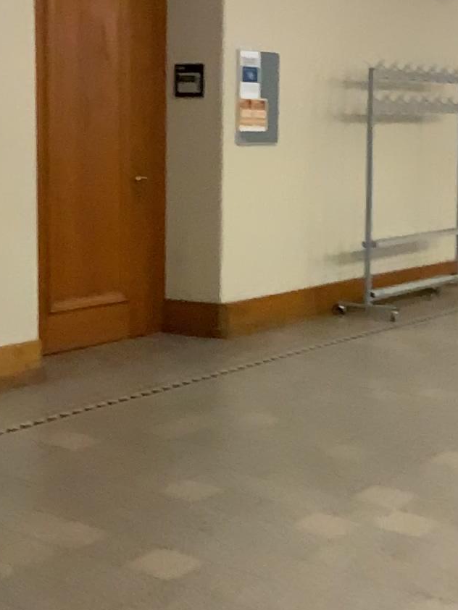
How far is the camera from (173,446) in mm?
4755

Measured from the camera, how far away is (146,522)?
12.7 ft

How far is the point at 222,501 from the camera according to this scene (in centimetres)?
409

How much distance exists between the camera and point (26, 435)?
16.0ft
